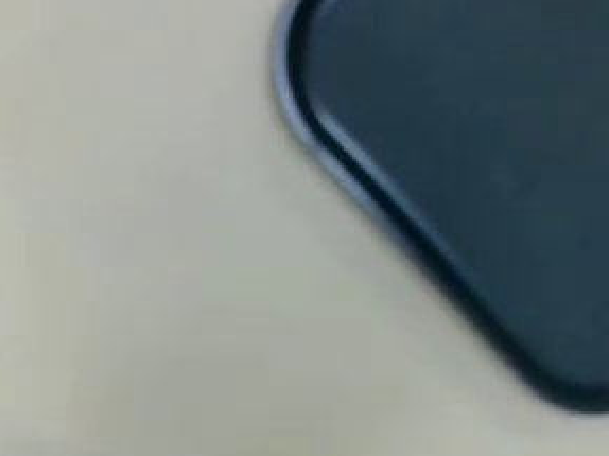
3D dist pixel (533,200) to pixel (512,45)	7.4 cm
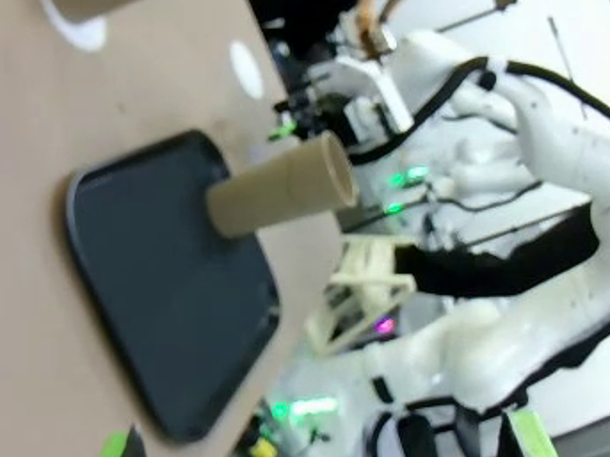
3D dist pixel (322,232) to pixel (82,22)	61.9 cm
